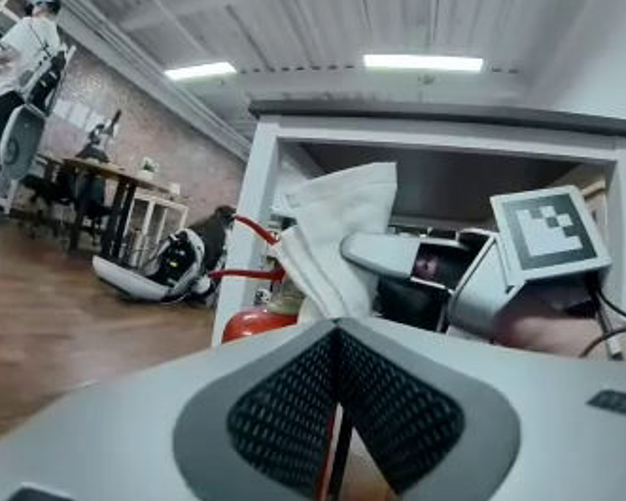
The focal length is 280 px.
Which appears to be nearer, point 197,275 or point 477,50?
point 197,275

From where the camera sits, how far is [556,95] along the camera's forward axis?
6.806 feet

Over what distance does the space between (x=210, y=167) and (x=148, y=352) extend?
17.066ft

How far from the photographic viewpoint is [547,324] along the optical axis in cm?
14.3

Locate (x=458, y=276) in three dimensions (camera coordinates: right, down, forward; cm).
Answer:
(9.6, 2.1, 18.2)

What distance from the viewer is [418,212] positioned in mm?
1357

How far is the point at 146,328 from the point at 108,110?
371.9 cm

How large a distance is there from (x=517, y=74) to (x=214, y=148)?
5456 millimetres

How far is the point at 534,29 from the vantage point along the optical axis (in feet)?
6.086

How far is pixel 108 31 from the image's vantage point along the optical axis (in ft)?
8.316

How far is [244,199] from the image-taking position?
549mm

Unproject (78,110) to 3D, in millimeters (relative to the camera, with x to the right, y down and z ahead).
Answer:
(-3085, -1589, 2854)

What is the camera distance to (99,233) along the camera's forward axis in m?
2.860

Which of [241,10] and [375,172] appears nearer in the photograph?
[375,172]

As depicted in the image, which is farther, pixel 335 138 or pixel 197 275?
pixel 197 275

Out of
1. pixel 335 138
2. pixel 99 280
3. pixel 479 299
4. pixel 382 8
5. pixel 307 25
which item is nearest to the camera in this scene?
pixel 479 299

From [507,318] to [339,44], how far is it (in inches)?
145.97

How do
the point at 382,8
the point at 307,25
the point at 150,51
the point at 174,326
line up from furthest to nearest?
the point at 150,51 → the point at 307,25 → the point at 382,8 → the point at 174,326

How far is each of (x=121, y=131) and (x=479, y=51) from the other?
494.4 cm

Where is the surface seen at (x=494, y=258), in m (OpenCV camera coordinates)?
(0.108, 0.009, 0.156)

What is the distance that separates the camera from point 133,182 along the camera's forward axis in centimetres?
214.6

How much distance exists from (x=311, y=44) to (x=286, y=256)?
12.058 feet

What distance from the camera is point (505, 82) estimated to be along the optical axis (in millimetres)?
2696
